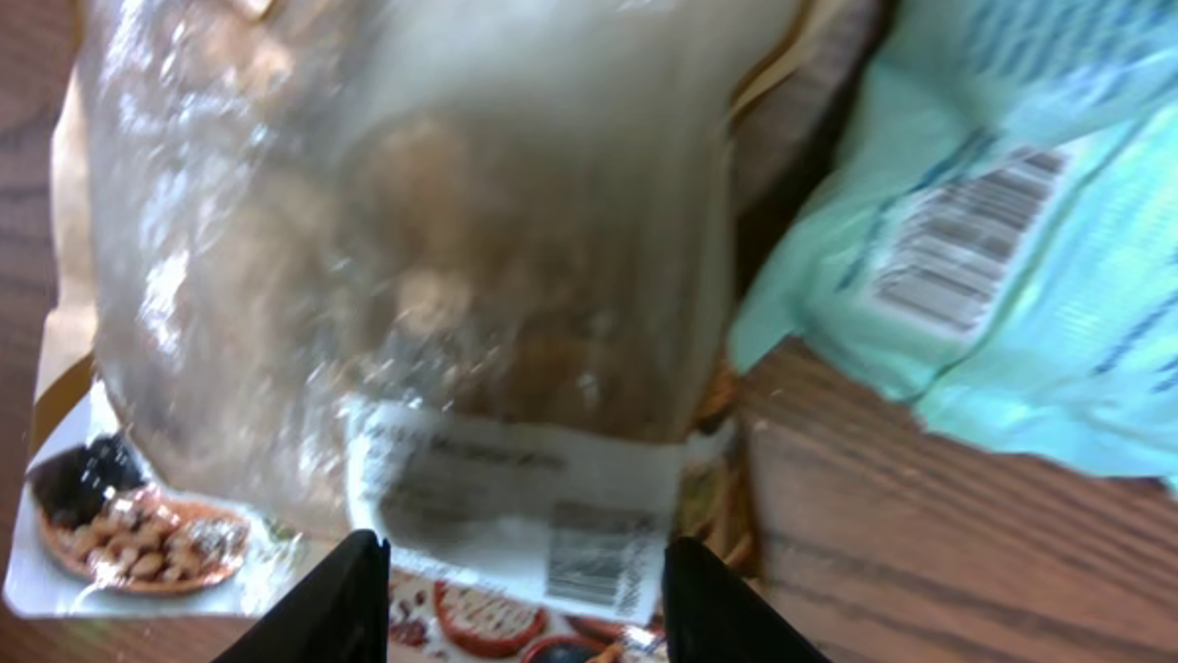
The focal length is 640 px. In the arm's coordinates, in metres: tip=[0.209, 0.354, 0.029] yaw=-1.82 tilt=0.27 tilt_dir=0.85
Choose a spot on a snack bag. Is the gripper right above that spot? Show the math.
Snack bag: at (971, 277)
Going straight down, the gripper lands at: (548, 549)
Gap right in the picture ≈ 0.054 m
Gap up in the picture ≈ 0.045 m
Picture right, in the arm's axes = (cos(yaw), sin(yaw)) = (cos(-1.82), sin(-1.82)) = (-0.247, -0.969)
Picture up, in the arm's axes = (-sin(yaw), cos(yaw)) = (0.969, -0.247)
Move = gap right * picture right + gap up * picture up = 0.054 * (-0.247, -0.969) + 0.045 * (0.969, -0.247) = (0.030, -0.063) m
Goal = tip + move = (0.209, 0.354) + (0.030, -0.063) = (0.239, 0.291) m
Distance to move = sqrt(0.030^2 + (-0.063)^2) = 0.070 m
Lined up (within 0.02 m)? 0.070 >= 0.02, so no
